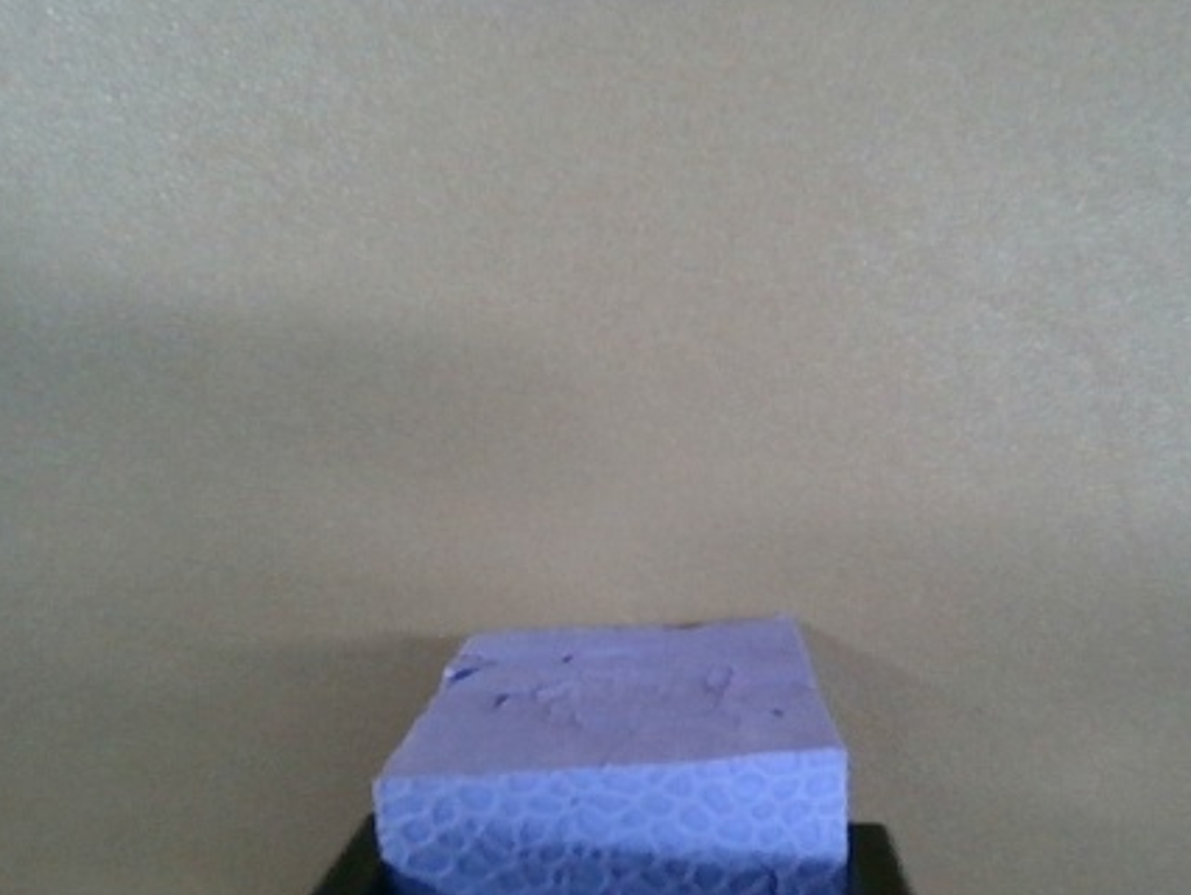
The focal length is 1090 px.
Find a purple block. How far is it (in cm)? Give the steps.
Pixel: (613, 804)
Opposite edges: (396, 888), (843, 884)
Size in the image = sqrt((843 - 396)^2 + (888 - 884)^2) = 447 px
Actual size: about 5.6 cm
Distance from the camera = focal length * actual size / size in the image = 1090 * 5.6 / 447 = 13.7 cm
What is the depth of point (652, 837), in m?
0.134
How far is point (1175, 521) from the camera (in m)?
0.193
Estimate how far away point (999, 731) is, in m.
0.198
